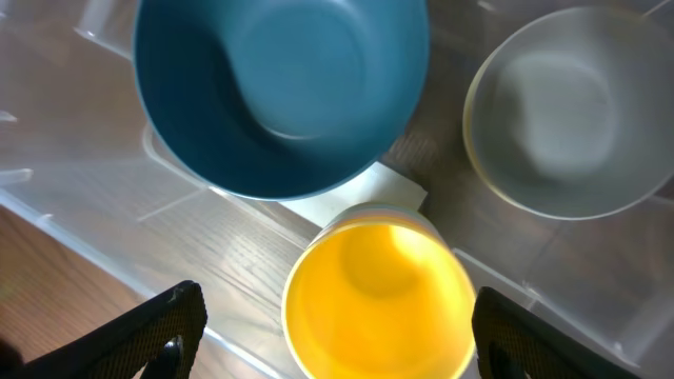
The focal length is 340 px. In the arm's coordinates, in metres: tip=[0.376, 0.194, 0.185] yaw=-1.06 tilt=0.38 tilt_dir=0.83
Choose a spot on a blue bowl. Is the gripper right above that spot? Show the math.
Blue bowl: pixel (279, 80)
Spot straight below the gripper: (363, 213)
Gap right in the image ≈ -0.061 m
Gap up in the image ≈ 0.103 m
Image right, in the arm's axes = (cos(yaw), sin(yaw)) = (cos(-1.06), sin(-1.06)) = (0.489, -0.872)
Image up, in the arm's axes = (-sin(yaw), cos(yaw)) = (0.872, 0.489)
Move = gap right × image right + gap up × image up = -0.061 × (0.489, -0.872) + 0.103 × (0.872, 0.489) = (0.060, 0.104) m
Target = tip + move = (0.376, 0.194) + (0.060, 0.104) = (0.436, 0.298) m
Length of the move = √(0.060² + 0.104²) = 0.120 m
Lined up (within 0.02 m)? 0.120 ≥ 0.02, so no
